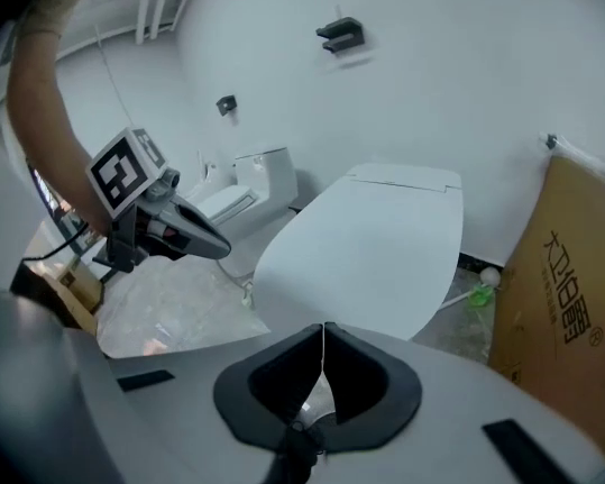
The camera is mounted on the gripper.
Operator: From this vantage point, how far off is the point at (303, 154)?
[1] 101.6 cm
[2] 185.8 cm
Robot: 1
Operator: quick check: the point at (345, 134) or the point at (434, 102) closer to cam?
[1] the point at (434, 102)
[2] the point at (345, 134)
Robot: 1
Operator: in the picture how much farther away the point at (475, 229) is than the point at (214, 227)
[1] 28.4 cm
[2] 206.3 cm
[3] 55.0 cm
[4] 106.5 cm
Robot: 1
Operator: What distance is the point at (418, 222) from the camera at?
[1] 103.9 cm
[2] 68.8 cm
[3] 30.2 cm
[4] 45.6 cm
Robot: 3
